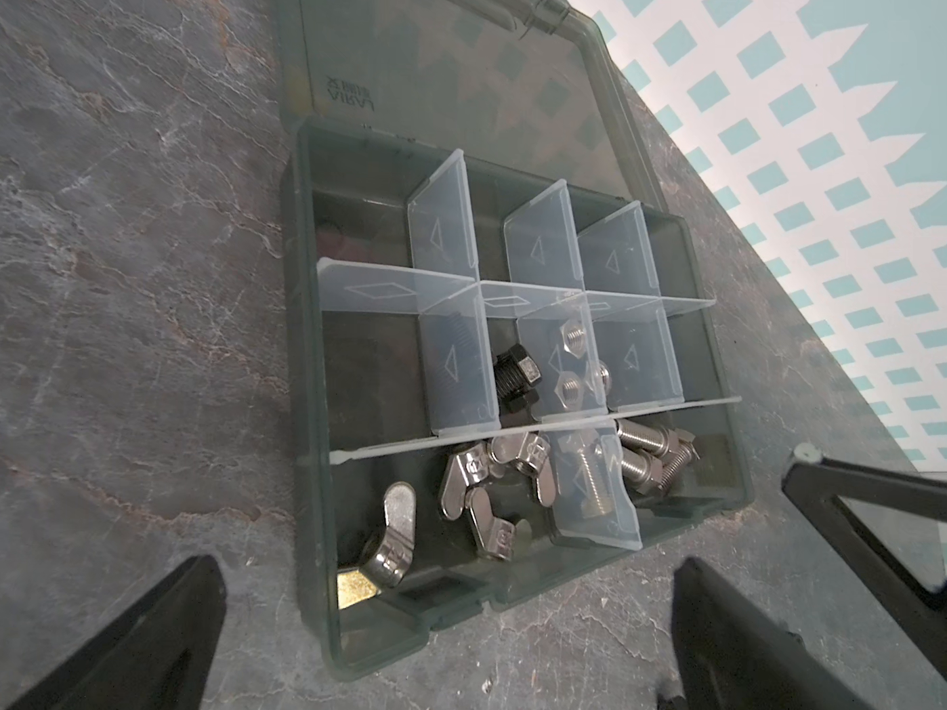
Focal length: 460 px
Tool tip moves 9 centimetres along its heading. Still short of the organizer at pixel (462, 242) afterwards? Reply YES or NO.
=> YES
Is the arm lined up on the organizer, give or take 4.9 centimetres? Reply YES or NO.
=> YES
